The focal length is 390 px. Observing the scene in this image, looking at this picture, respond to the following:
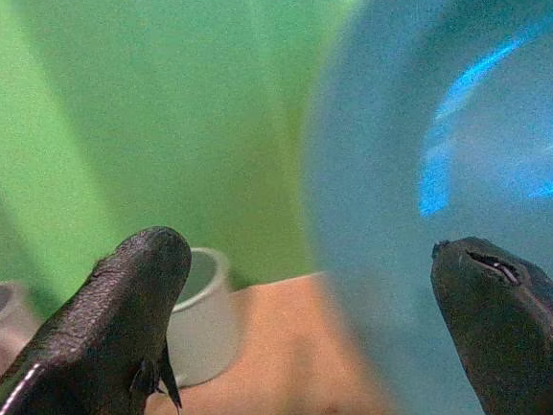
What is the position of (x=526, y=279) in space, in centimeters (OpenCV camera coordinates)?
(4.8, 1.4, 7.4)

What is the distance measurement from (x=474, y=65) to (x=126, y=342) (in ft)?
0.485

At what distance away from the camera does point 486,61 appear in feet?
0.475

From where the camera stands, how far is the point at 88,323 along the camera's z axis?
62 mm

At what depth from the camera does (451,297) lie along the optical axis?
3.65 inches

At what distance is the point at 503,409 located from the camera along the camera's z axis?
7.0cm

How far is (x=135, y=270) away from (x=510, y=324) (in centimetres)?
7.1

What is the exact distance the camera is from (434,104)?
0.479 feet

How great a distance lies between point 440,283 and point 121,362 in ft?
0.248

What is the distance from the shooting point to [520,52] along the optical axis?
0.142 metres

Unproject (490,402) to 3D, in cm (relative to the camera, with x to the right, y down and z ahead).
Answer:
(4.1, 3.8, 7.4)

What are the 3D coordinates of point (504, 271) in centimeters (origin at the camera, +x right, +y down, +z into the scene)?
(4.6, 1.3, 7.7)

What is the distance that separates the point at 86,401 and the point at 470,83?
151mm

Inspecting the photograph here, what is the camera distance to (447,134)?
0.148 meters

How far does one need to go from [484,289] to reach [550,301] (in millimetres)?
12

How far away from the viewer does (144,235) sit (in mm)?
91

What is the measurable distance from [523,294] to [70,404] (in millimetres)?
78

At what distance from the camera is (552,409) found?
6.1cm
